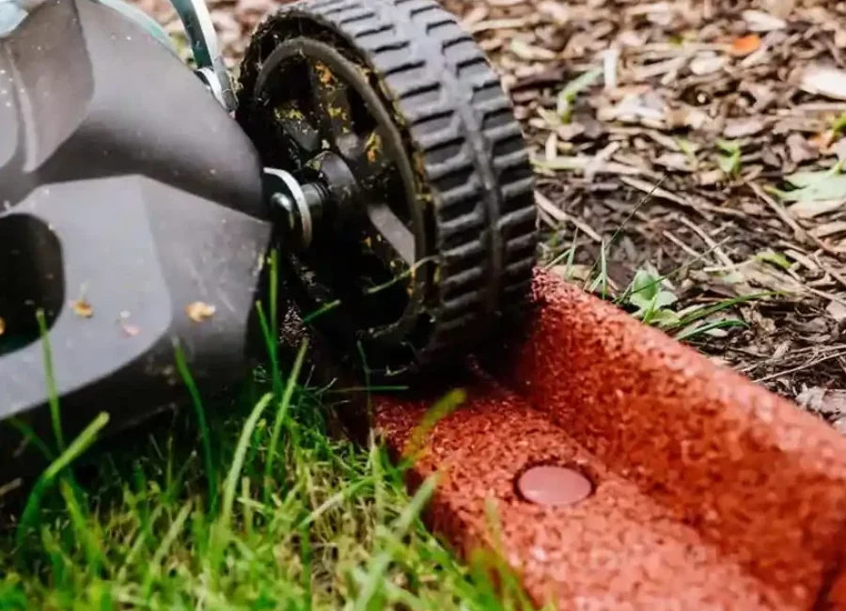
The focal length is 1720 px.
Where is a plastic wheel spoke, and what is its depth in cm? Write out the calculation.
Pixel: (330, 102)
Opposite edges: (319, 61), (336, 142)
Size in pixels = sqrt((336 - 319)^2 + (142 - 61)^2) = 83 px
Real size ≈ 3.8 cm
Depth = focal length * real size / size in pixels = 1720 * 3.8 / 83 = 78.7 cm
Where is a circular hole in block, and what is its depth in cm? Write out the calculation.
Pixel: (554, 485)
Opposite edges: (516, 483), (592, 487)
Size in pixels = sqrt((592 - 516)^2 + (487 - 483)^2) = 76 px
Real size ≈ 3.4 cm
Depth = focal length * real size / size in pixels = 1720 * 3.4 / 76 = 76.9 cm
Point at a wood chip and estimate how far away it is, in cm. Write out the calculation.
Pixel: (656, 191)
Opposite edges: (620, 178), (697, 211)
Size in pixels = sqrt((697 - 620)^2 + (211 - 178)^2) = 84 px
Real size ≈ 5.0 cm
Depth = focal length * real size / size in pixels = 1720 * 5.0 / 84 = 102.4 cm
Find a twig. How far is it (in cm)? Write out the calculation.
Pixel: (565, 216)
Opposite edges: (535, 197), (602, 241)
Size in pixels = sqrt((602 - 535)^2 + (241 - 197)^2) = 80 px
Real size ≈ 4.7 cm
Depth = focal length * real size / size in pixels = 1720 * 4.7 / 80 = 101.0 cm
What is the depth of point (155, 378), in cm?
69.5
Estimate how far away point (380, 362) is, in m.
0.812
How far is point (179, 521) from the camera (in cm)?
73.4
